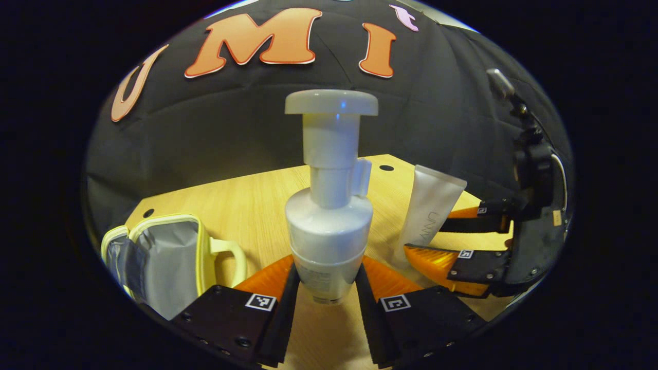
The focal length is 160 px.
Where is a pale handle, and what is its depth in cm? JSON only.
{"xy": [220, 245], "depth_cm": 20.0}
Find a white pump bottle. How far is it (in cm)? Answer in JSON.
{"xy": [330, 207], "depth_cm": 7.9}
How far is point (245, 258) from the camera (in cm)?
17.9
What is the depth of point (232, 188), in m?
0.44
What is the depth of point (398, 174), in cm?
52.4
